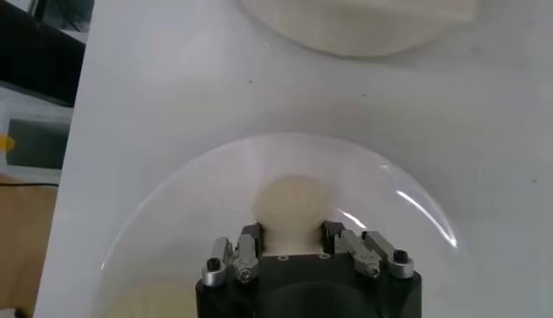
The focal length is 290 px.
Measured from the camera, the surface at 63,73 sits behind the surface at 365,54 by 14.9 inches.
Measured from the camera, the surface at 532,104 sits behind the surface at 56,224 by 2.4 inches.
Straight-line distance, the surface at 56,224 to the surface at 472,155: 15.4 inches.
